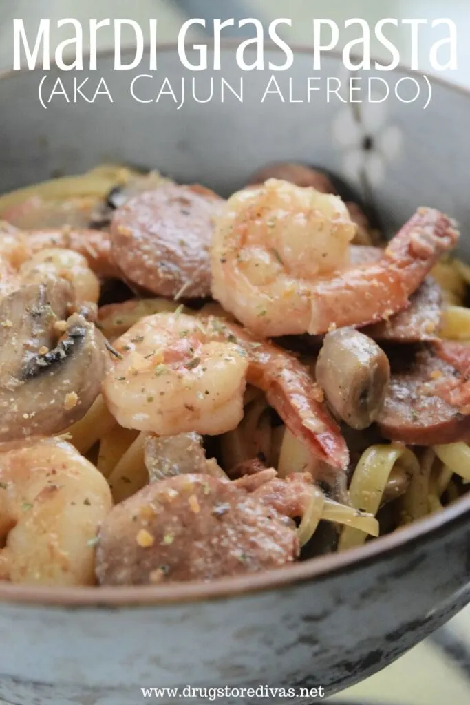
[request] how far behind the sliced sausage near <190, 533>, depth-wise, is the pink shrimp near <315, 261> (meters)? Answer in a sentence.
[reply] The depth gap between the sliced sausage near <190, 533> and the farther pink shrimp near <315, 261> is 0.052 m.
[request] how far behind point <153, 559>, depth-wise, is point <201, 356> (meters)? Answer in a sentence.
[reply] The depth gap between point <153, 559> and the farther point <201, 356> is 0.034 m.
[request] how far behind point <294, 267>, depth-wise, is point <84, 110> (meters)? Answer in a sentence.
[reply] The depth gap between point <294, 267> and the farther point <84, 110> is 0.073 m.
[request] Work out how far the sliced mushroom near <353, 376> is from the camera's viewpoint. Use meters. Answer in a sentence.
[reply] The estimated depth of the sliced mushroom near <353, 376> from the camera is 0.257 m.
[request] What depth does the camera see the cooked shrimp tail near <212, 383> at (meters)? Answer in a sentence.
[reply] From where the picture was taken, the cooked shrimp tail near <212, 383> is about 0.254 m away.
[request] The pink shrimp near <315, 261> and the cooked shrimp tail near <212, 383>: distance (meters)? Answer in a sentence.
[reply] From the pink shrimp near <315, 261> to the cooked shrimp tail near <212, 383> it is 0.047 m.
